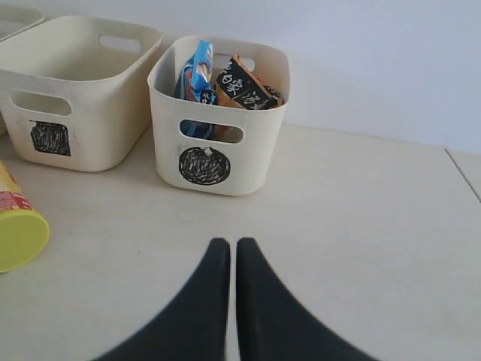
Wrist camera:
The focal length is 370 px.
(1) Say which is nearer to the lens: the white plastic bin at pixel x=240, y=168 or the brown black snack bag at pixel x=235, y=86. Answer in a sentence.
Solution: Of the white plastic bin at pixel x=240, y=168 and the brown black snack bag at pixel x=235, y=86, the one in front from the camera's view is the white plastic bin.
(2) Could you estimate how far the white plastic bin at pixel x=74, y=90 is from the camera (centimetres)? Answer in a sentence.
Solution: From the lens, the white plastic bin at pixel x=74, y=90 is about 42.7 centimetres away.
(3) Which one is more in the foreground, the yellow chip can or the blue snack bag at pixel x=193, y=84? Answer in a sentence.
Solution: For the yellow chip can versus the blue snack bag at pixel x=193, y=84, closer to the camera is the yellow chip can.
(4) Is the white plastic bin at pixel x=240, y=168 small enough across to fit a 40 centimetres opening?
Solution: Yes.
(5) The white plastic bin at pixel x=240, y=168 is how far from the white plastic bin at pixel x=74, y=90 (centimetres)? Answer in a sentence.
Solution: The white plastic bin at pixel x=74, y=90 and the white plastic bin at pixel x=240, y=168 are 21.6 centimetres apart.
